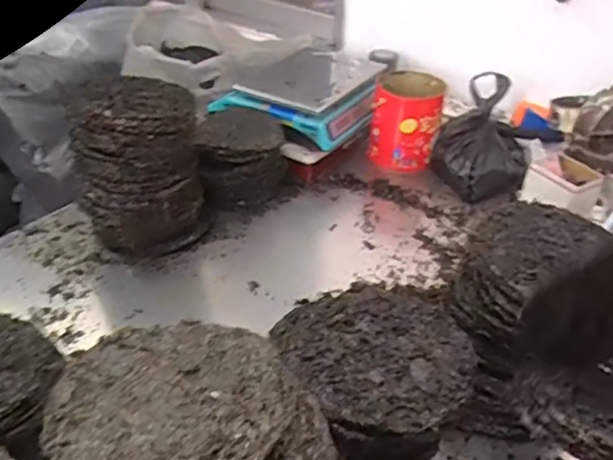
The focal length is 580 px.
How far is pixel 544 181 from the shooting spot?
1.155m

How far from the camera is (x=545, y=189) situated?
1.166 meters

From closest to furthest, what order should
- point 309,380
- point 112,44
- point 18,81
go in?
point 309,380
point 18,81
point 112,44

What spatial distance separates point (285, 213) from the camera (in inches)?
48.65

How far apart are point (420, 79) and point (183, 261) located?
73.5 centimetres

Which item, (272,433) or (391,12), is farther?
(391,12)

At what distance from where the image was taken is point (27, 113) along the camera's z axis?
1712 mm

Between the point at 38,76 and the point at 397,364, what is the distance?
153.3cm

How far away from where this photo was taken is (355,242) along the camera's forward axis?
115.2 cm

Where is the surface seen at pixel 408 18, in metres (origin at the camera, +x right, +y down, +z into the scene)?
(0.304, -0.629, 1.734)

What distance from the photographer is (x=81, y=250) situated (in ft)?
3.598

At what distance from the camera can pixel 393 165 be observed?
1385 millimetres

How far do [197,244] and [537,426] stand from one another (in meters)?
0.751

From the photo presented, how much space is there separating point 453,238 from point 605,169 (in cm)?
34.5

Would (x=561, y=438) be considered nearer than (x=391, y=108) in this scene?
Yes

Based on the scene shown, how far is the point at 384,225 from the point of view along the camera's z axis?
1.208m

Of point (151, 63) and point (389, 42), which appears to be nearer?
point (151, 63)

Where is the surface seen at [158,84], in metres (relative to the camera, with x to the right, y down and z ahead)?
(-0.261, -0.256, 1.032)

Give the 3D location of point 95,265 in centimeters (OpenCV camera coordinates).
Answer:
(-38.6, 6.5, 107.1)

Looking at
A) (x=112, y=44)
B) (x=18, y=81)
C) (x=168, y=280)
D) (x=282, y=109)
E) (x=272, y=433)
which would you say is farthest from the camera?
(x=112, y=44)

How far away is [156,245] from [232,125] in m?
0.316

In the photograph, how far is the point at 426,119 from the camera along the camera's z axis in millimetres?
1320

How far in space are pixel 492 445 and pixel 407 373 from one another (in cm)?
24.9
